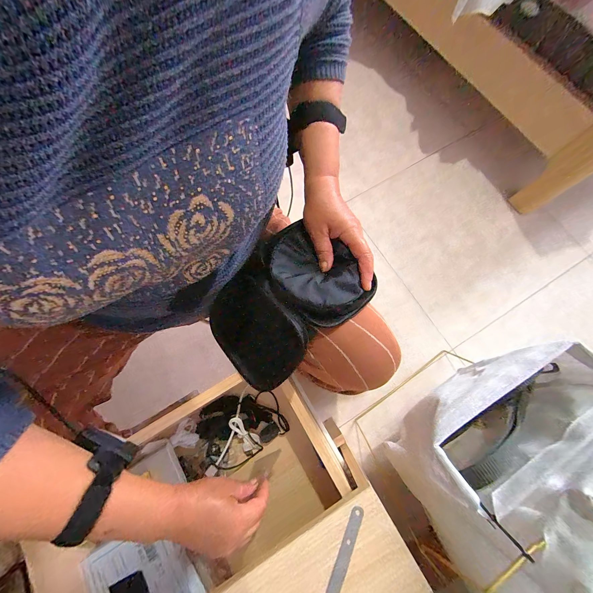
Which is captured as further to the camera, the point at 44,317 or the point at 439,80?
the point at 439,80

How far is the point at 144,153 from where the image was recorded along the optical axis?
158 millimetres

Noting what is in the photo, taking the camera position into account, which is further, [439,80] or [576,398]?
[439,80]

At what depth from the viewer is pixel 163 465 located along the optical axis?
0.409 metres

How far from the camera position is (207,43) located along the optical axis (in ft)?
0.480

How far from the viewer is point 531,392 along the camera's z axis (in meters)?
0.422

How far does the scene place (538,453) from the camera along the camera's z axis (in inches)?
12.74

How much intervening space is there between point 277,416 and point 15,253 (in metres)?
0.418

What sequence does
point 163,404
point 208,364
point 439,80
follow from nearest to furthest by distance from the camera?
point 163,404
point 208,364
point 439,80

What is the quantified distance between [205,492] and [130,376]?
0.533 m

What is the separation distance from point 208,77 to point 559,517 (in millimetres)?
491

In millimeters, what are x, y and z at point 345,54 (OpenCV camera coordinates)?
(60, -296, 310)

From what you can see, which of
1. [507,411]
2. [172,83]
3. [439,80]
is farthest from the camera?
[439,80]

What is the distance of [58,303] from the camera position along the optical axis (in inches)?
7.10

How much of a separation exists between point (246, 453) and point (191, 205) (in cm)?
43.6

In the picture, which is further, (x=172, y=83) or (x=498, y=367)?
(x=498, y=367)

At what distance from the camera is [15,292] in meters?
0.159

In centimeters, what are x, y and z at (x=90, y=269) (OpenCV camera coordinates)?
(-14.4, -1.9, 17.7)

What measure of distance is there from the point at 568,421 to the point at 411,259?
30.82 inches

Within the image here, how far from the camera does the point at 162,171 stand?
171 millimetres

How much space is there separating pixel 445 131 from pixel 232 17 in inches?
43.65

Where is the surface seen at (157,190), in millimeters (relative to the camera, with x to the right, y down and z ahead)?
(-97, -74, 177)

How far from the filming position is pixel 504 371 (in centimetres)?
35.8
